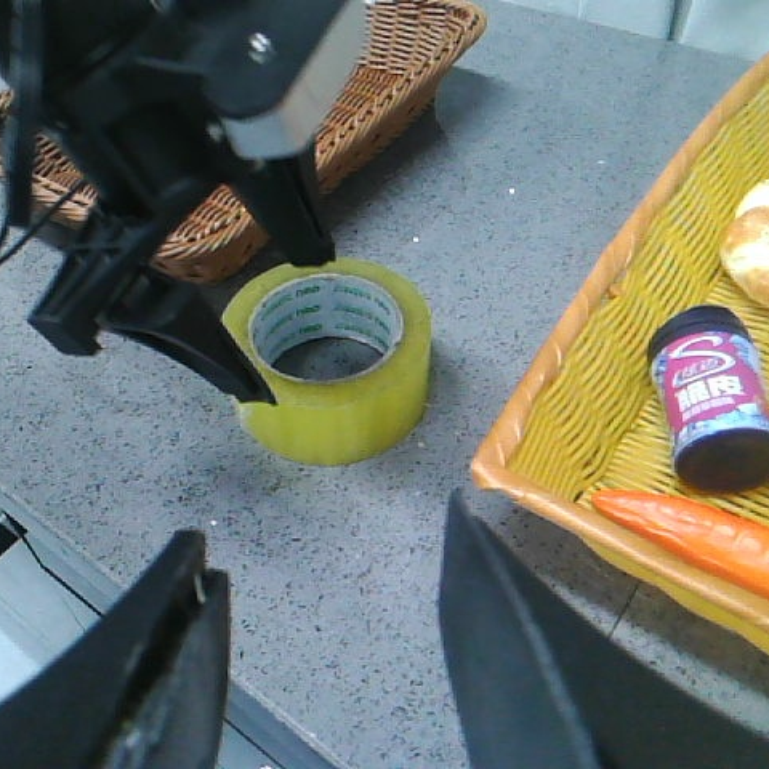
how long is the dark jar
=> 3.5 in
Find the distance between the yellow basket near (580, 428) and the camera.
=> 14.6 in
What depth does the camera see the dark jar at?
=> 13.5 in
